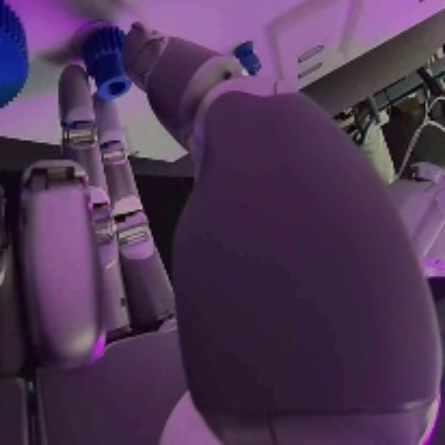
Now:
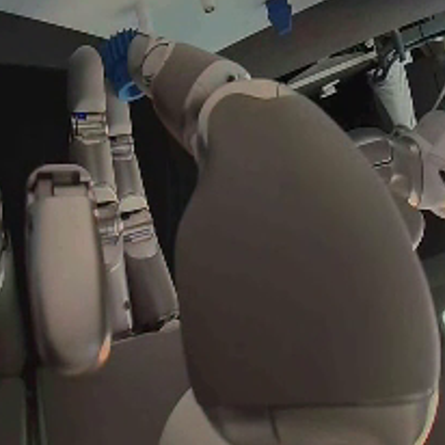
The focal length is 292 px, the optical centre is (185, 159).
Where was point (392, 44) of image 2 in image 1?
[367, 109]
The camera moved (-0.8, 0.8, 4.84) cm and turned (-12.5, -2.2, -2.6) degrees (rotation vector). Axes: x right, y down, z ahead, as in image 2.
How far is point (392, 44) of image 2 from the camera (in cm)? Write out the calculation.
Same point in image 1: (367, 109)
Lens distortion: too large to triangulate
Depth ≈ 111.3 cm
